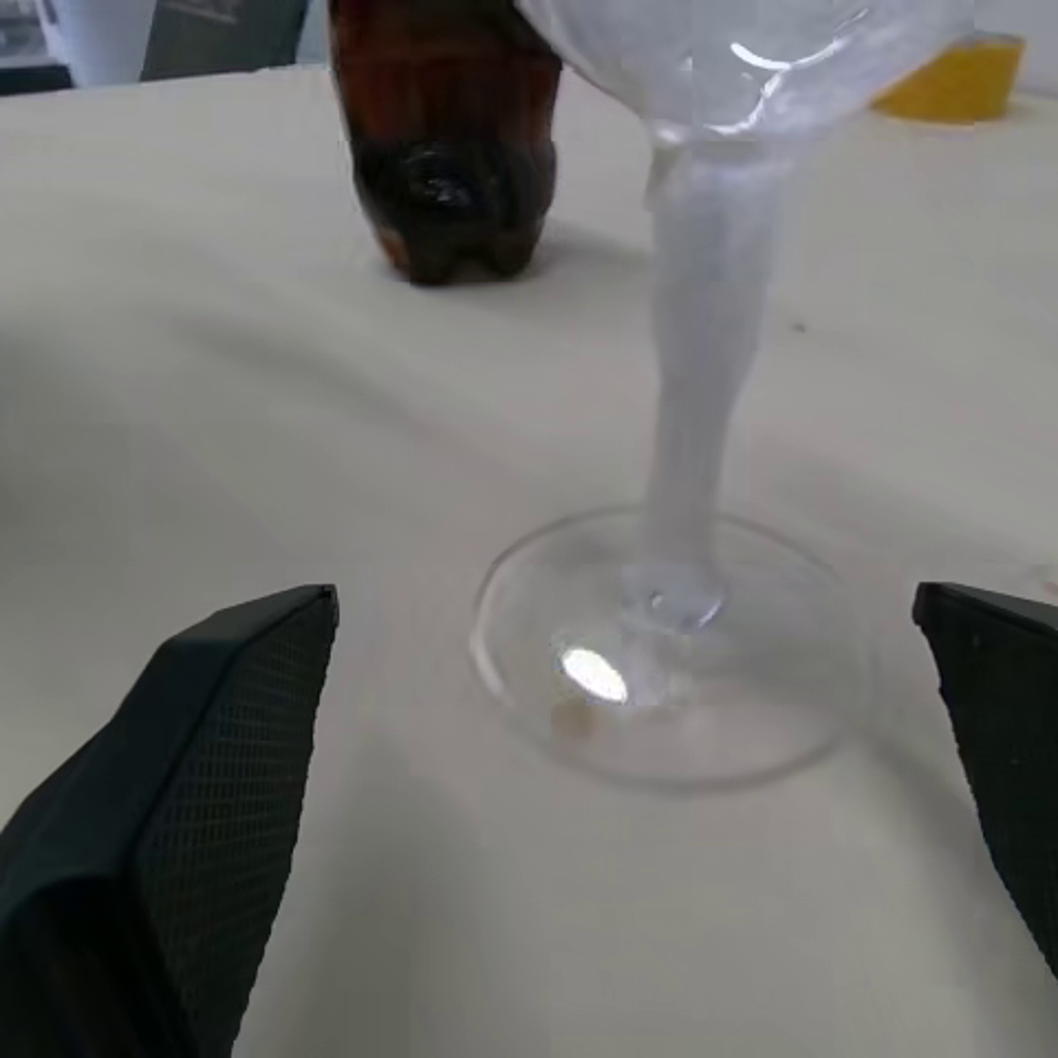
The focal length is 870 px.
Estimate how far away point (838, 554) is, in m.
0.19
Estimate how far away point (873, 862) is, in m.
0.13
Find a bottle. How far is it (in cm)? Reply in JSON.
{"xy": [450, 82], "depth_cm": 26.0}
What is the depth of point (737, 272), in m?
0.11
